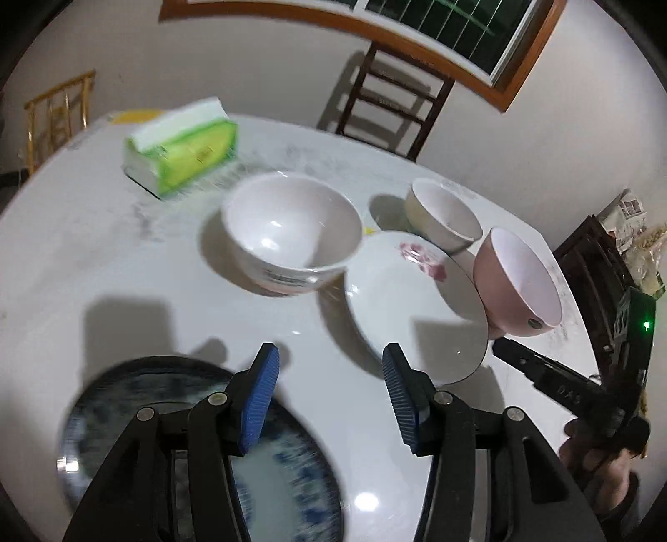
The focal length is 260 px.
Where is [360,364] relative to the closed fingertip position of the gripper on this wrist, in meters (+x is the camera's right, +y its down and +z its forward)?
(0.024, 0.032, 0.073)

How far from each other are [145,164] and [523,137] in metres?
1.501

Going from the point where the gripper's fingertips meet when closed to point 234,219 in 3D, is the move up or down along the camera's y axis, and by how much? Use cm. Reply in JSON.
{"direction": "up", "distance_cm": 8.3}

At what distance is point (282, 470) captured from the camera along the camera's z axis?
129mm

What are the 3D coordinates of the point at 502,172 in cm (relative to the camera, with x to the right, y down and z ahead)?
(92.2, -60.2, 107.1)

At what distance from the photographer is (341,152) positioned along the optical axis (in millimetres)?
413

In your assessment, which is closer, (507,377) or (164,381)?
(164,381)

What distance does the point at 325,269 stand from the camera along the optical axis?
17.5 centimetres

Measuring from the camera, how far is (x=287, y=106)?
82.3 cm

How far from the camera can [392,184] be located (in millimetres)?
399

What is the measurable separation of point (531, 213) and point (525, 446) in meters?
1.858

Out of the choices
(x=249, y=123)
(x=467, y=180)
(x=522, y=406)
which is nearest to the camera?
(x=522, y=406)

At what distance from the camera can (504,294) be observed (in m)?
0.223

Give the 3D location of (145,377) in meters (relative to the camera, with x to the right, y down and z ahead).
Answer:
(-0.120, 0.061, 0.125)

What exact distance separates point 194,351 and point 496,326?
317mm

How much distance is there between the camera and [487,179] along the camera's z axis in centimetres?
112.0

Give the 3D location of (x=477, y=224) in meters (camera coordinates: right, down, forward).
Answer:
(0.200, -0.081, 0.306)

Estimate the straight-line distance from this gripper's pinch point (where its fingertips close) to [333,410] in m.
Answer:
0.074

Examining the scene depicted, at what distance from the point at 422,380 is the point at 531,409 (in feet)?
0.965

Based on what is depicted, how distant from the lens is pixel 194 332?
0.174 meters

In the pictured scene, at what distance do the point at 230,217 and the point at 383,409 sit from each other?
18.8 centimetres

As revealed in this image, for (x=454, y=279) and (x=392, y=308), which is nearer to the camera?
(x=392, y=308)

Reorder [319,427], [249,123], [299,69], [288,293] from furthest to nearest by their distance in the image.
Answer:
[299,69]
[249,123]
[288,293]
[319,427]

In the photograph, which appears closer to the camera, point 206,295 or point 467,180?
point 206,295

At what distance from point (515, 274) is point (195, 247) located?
1.334 ft

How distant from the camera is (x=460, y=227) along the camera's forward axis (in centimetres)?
33.1

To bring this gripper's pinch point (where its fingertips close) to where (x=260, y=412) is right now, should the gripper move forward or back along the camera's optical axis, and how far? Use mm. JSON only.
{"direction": "back", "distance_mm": 49}
